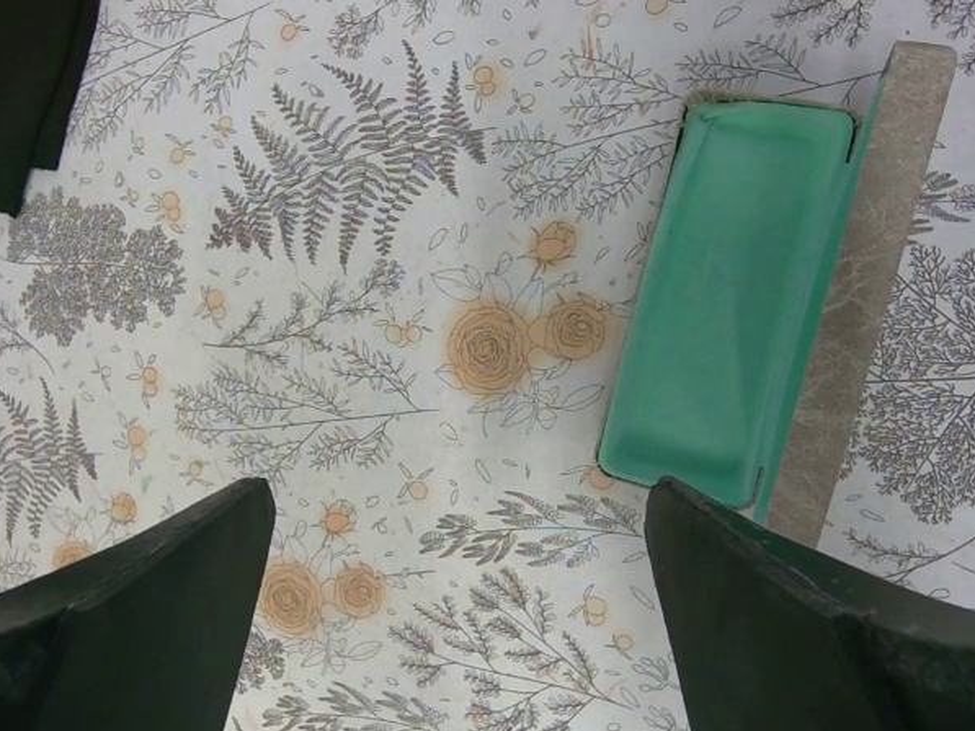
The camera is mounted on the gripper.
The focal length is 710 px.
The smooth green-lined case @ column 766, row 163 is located 0.205 m from the end effector's fingertips.
